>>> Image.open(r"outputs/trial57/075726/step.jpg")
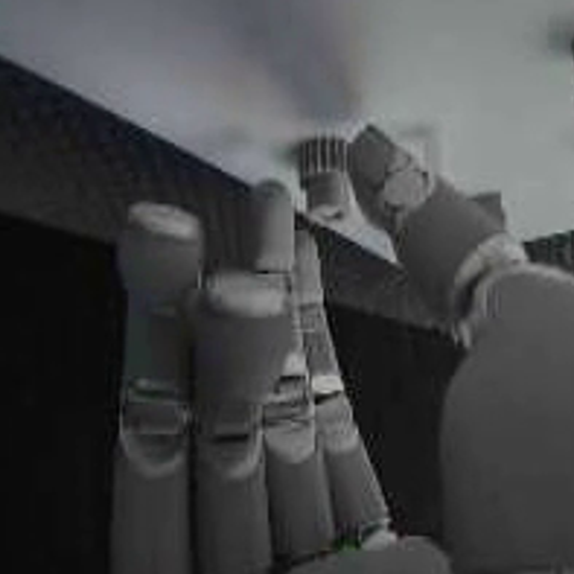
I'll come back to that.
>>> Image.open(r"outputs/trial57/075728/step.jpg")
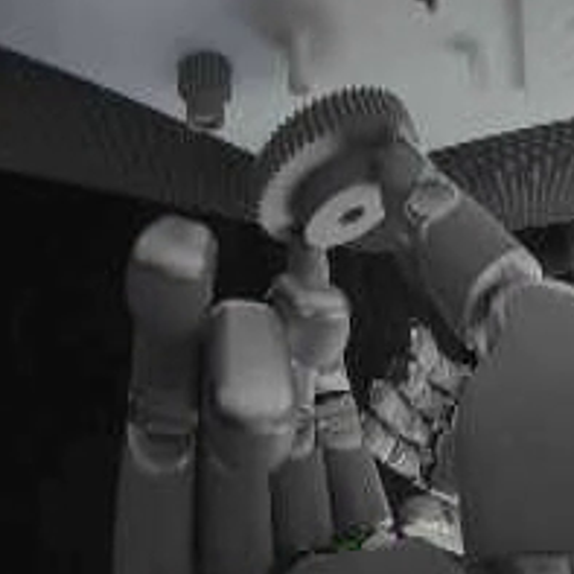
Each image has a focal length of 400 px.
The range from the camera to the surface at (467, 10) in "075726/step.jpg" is 8 centimetres.
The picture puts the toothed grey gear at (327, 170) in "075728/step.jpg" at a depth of 12 centimetres.
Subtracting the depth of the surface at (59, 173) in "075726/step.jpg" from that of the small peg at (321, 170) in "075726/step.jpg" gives -2 centimetres.
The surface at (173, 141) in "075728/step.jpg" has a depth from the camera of 22 centimetres.
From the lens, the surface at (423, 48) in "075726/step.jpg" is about 9 centimetres away.
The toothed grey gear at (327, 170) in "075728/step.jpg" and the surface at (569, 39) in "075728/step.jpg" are 11 centimetres apart.
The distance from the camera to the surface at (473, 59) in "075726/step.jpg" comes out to 9 centimetres.
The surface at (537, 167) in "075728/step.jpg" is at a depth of 29 centimetres.
